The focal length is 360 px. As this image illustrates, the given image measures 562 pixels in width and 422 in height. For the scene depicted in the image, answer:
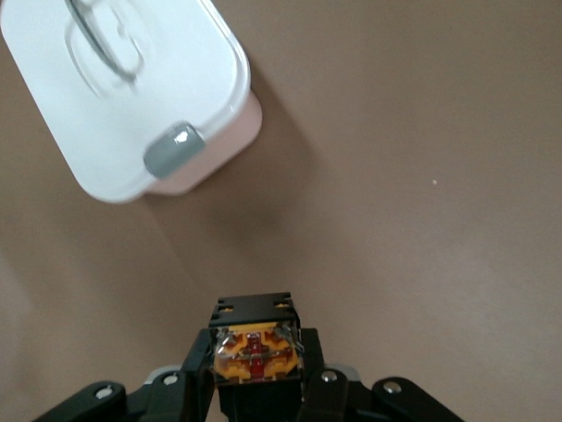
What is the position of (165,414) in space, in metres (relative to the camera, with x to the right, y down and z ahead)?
(-0.031, 0.054, 0.093)

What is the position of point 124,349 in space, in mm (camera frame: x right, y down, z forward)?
(-239, 211, 540)

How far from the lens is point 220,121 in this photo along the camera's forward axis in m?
0.368

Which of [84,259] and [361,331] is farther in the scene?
[84,259]

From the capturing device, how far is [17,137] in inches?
25.09

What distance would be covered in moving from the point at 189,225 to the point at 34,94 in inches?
9.86

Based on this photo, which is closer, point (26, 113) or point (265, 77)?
point (265, 77)

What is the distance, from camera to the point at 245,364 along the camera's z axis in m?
0.139

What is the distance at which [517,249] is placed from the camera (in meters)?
0.419

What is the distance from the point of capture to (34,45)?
0.435 metres

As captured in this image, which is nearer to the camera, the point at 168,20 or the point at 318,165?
the point at 168,20

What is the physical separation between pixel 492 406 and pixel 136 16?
60.5 centimetres

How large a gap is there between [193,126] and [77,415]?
1.014 feet

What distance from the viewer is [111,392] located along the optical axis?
0.349 ft

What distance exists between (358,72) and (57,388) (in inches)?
26.18

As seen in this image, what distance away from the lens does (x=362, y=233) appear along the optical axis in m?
0.467

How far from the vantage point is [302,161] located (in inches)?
19.56

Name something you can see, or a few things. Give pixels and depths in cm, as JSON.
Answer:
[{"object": "orange switch", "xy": [256, 353], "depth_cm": 13.9}]
